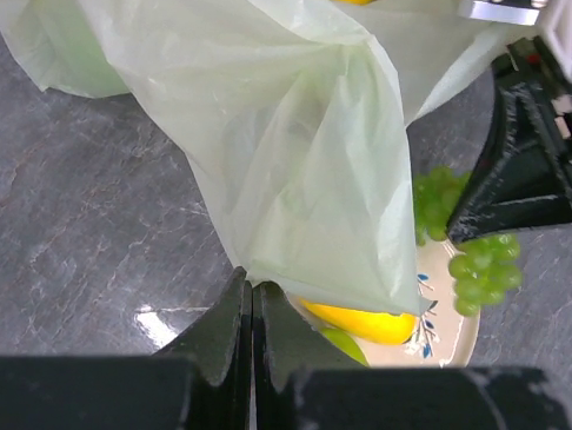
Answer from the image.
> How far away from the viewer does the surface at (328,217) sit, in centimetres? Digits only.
12.4
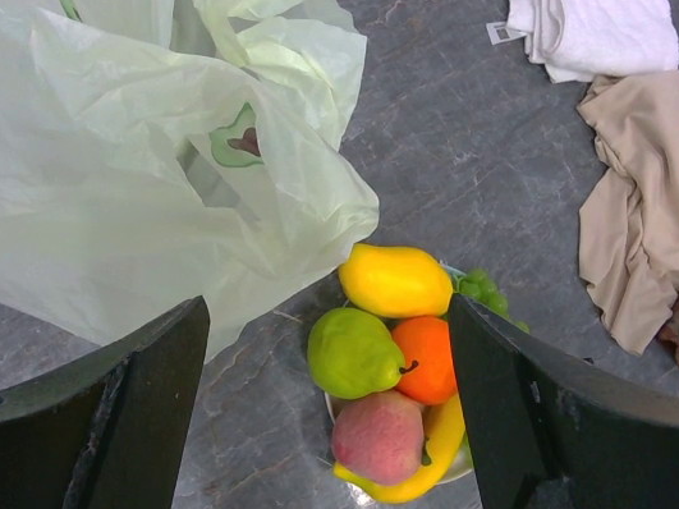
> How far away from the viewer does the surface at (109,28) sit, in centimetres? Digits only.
27.0
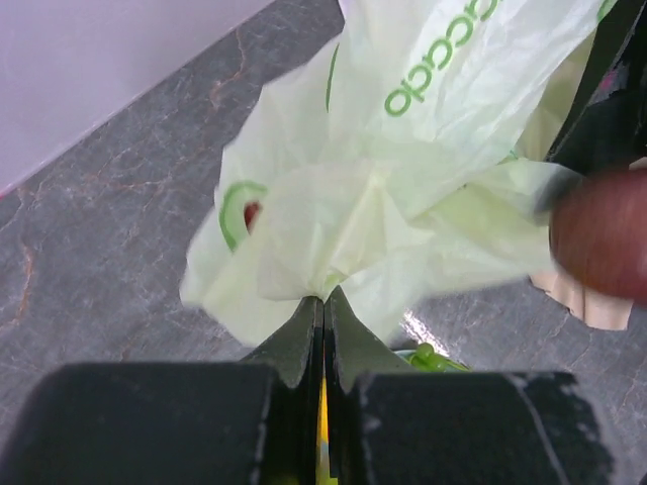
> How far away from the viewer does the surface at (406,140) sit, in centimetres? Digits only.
14.9
